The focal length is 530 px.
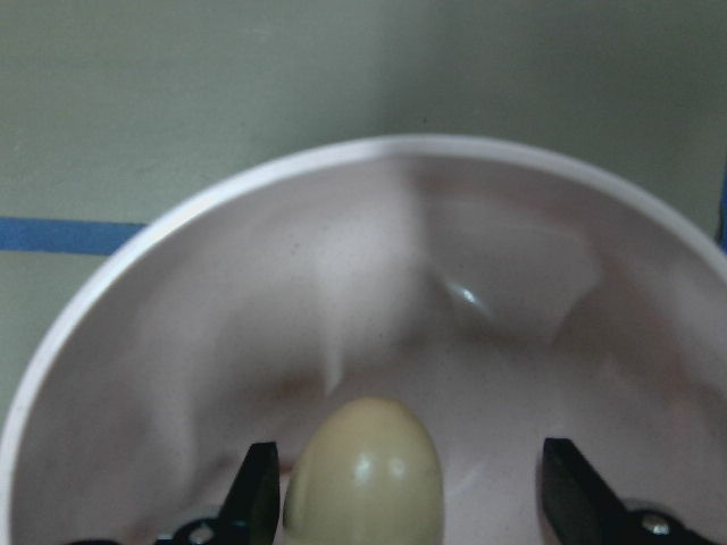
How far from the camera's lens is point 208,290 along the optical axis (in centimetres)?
13.4

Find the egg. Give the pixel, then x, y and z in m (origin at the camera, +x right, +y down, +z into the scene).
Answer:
[360, 470], at (-0.002, 0.049, 0.128)

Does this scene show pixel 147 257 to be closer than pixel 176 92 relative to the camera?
Yes

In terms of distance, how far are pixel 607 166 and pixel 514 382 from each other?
0.229ft

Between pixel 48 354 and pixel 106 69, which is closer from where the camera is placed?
pixel 48 354

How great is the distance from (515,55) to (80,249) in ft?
0.456

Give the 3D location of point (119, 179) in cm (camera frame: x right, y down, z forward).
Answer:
(-7.2, -2.7, 15.3)

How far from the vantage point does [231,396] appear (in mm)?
152

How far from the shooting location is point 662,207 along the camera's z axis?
158 millimetres

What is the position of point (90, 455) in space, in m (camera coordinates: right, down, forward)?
(-0.059, 0.039, 0.112)

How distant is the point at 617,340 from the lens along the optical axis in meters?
0.157

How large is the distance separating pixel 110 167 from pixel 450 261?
10.2 centimetres

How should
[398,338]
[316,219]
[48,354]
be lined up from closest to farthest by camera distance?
[48,354] < [316,219] < [398,338]

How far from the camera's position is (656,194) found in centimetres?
15.7

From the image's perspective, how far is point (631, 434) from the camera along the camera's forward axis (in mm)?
157

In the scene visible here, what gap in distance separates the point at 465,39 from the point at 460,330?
84 mm

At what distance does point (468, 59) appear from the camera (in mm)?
150

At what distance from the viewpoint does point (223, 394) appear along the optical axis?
0.494 feet

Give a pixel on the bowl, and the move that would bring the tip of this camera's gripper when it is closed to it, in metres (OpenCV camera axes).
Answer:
(398, 147), offset (-0.004, -0.090, -0.027)
